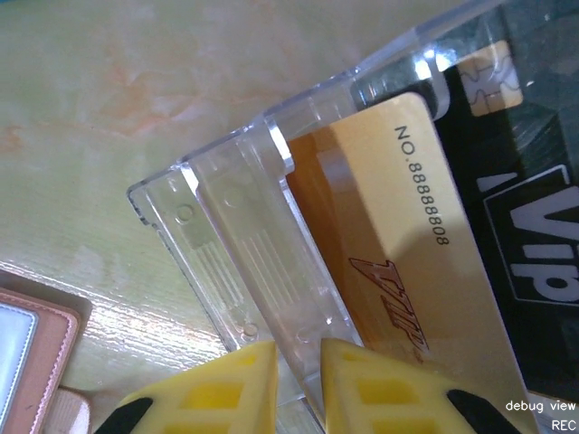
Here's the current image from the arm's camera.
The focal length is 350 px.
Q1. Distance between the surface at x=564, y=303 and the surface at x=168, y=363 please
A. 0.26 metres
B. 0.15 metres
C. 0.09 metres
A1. B

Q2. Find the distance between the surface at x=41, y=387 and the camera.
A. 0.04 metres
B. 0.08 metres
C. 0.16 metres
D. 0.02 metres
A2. C

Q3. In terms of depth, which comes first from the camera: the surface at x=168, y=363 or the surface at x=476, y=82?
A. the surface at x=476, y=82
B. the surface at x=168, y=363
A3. A

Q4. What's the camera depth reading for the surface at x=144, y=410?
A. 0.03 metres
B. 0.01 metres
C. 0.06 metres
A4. C

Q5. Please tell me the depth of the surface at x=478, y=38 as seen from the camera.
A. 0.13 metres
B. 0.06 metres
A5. B

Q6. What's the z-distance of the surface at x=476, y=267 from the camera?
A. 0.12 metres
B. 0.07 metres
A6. B

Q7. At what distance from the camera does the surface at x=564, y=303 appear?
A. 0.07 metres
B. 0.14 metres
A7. A

